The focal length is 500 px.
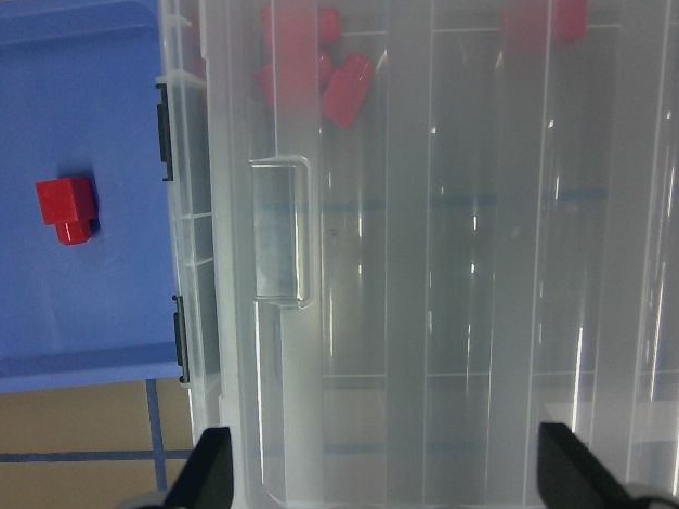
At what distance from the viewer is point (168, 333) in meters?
0.47

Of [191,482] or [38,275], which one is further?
[38,275]

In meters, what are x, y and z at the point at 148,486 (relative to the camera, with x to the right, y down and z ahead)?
(-0.187, 0.229, 0.495)

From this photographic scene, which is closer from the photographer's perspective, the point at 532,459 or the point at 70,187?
the point at 532,459

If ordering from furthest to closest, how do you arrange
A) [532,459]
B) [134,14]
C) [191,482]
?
[134,14]
[532,459]
[191,482]

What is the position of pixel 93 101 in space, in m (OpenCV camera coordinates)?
(-0.213, -0.133, 0.435)

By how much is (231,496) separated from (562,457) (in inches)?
3.63

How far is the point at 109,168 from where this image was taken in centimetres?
44.4

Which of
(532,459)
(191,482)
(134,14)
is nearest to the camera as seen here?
(191,482)

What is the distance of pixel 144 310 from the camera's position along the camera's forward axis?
1.522 feet

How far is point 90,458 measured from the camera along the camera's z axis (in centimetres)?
49.2

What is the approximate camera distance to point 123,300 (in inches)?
18.25

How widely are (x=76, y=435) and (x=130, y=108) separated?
0.32 m

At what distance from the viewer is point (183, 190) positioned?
0.25 m

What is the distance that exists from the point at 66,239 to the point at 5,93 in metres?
0.14

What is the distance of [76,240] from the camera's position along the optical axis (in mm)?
439

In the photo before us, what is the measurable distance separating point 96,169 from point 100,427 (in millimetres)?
246

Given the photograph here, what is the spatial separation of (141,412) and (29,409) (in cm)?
10.9

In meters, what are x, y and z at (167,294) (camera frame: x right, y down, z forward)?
(-0.157, 0.036, 0.460)

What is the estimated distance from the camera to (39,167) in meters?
0.45

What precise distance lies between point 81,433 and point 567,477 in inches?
19.29

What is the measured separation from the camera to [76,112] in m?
0.44

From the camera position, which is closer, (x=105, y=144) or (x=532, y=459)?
(x=532, y=459)
